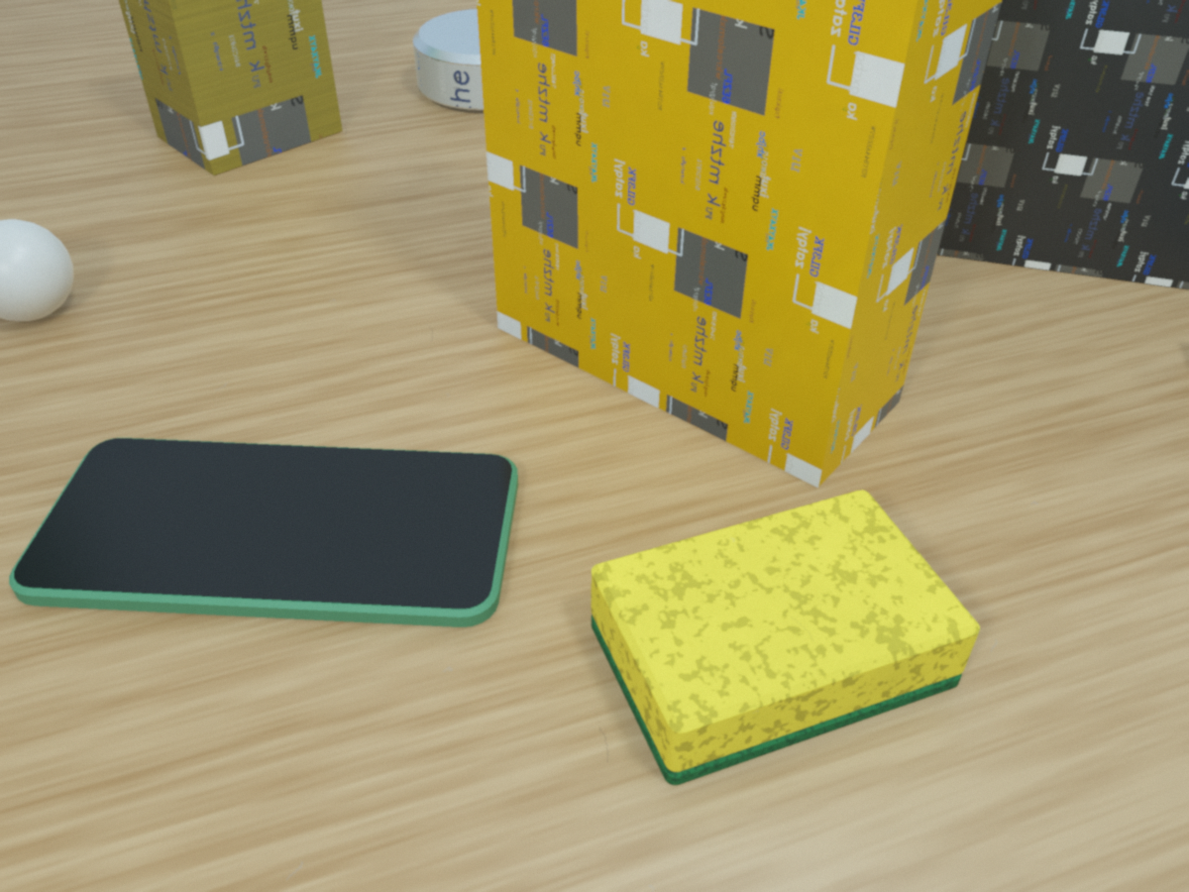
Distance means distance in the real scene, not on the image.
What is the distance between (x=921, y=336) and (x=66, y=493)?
13.50 inches

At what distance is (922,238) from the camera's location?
35.0 cm

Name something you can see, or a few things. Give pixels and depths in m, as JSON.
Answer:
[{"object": "phone", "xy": [276, 533], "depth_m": 0.348}]

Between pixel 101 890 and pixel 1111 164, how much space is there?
0.461m

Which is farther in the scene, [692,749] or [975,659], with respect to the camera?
[975,659]

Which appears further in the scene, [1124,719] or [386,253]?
[386,253]

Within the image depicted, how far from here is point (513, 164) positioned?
392mm

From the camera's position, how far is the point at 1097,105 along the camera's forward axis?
1.437ft

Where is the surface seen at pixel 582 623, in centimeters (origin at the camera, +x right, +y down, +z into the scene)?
(-0.4, 5.6, 33.1)

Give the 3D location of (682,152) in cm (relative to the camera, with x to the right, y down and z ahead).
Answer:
(2.8, -9.5, 33.8)

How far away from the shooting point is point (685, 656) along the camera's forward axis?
286mm

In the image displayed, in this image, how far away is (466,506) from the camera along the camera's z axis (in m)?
0.358

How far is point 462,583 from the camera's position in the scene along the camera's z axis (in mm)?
332

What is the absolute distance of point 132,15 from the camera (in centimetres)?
53.8

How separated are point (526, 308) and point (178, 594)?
0.179 m

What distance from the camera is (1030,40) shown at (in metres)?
0.429

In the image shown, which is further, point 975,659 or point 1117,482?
point 1117,482

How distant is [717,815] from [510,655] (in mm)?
79
